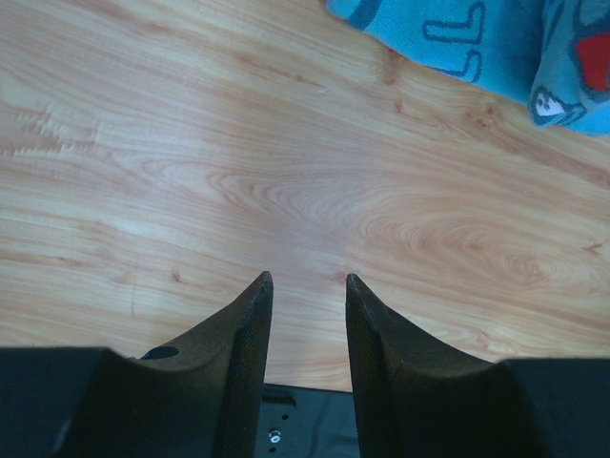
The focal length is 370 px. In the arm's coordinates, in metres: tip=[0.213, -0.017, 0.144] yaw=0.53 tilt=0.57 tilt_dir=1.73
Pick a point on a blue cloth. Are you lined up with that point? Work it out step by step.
Blue cloth: at (530, 52)
Spot straight below the gripper: (268, 200)
Error right in the image: about 0.190 m
Error up in the image: about 0.105 m
Image right, in the arm's axes = (cos(yaw), sin(yaw)) = (cos(0.53), sin(0.53)) = (0.863, 0.506)
Image up, in the arm's axes = (-sin(yaw), cos(yaw)) = (-0.506, 0.863)
Move = error right * image right + error up * image up = 0.190 * (0.863, 0.506) + 0.105 * (-0.506, 0.863) = (0.111, 0.187) m
Target = tip + move = (0.213, -0.017) + (0.111, 0.187) = (0.324, 0.170) m
Length of the move = sqrt(0.111^2 + 0.187^2) = 0.217 m
Lined up (within 0.02 m)? 0.217 >= 0.02, so no
